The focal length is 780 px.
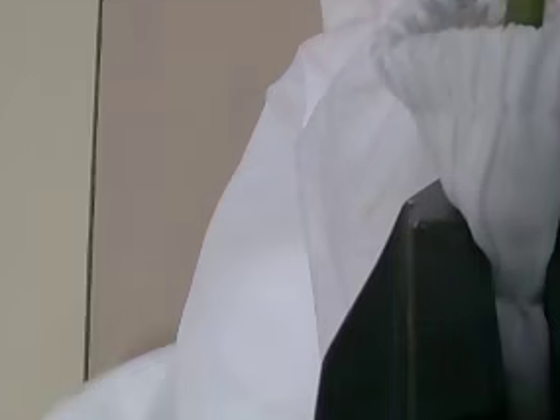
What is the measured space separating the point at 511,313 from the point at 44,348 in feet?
0.829

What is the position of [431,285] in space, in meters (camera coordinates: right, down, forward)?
(0.013, 0.006, 0.065)

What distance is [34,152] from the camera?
1.045 ft

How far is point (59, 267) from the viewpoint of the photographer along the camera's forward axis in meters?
0.299

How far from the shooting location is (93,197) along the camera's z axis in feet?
0.987

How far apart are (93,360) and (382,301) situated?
0.231 metres

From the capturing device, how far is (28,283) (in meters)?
0.305

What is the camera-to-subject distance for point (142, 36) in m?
0.307

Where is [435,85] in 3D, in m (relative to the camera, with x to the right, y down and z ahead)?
(0.014, -0.011, 0.069)

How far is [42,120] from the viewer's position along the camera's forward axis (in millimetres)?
321

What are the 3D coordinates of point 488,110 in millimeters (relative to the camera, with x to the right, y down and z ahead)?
(18, -9, 66)

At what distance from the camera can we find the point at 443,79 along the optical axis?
0.068m

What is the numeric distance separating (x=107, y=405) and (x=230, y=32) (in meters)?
0.135

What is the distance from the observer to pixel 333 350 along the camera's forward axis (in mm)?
65

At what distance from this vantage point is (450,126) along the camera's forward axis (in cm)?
6.9
